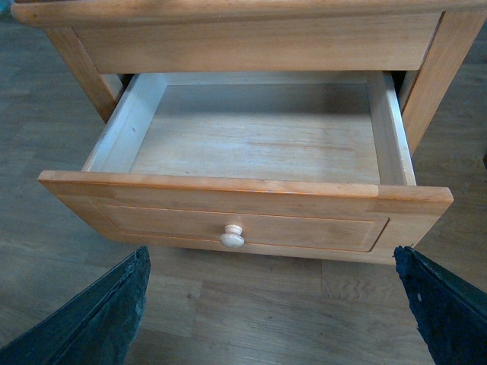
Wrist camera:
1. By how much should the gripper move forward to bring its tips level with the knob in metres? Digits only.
0.160
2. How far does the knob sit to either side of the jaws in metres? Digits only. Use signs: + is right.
-0.021
